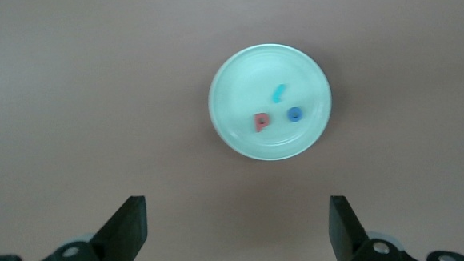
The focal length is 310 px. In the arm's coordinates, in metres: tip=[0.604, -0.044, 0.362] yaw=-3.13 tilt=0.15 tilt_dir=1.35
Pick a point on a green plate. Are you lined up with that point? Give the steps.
Green plate: at (269, 79)
Where the gripper would land: (259, 72)
Gap right in the image ≈ 0.016 m
Gap up in the image ≈ -0.013 m
Image right, in the arm's axes = (cos(yaw), sin(yaw)) = (cos(-3.13), sin(-3.13)) = (-1.000, -0.012)
Image up, in the arm's axes = (-sin(yaw), cos(yaw)) = (0.012, -1.000)
Move = gap right × image right + gap up × image up = 0.016 × (-1.000, -0.012) + (-0.013) × (0.012, -1.000) = (-0.016, 0.013) m
Target = tip + move = (0.604, -0.044) + (-0.016, 0.013) = (0.588, -0.031) m
Distance to move = √((-0.016)² + 0.013²) = 0.021 m
Lined up (within 0.02 m)? 0.021 ≥ 0.02, so no
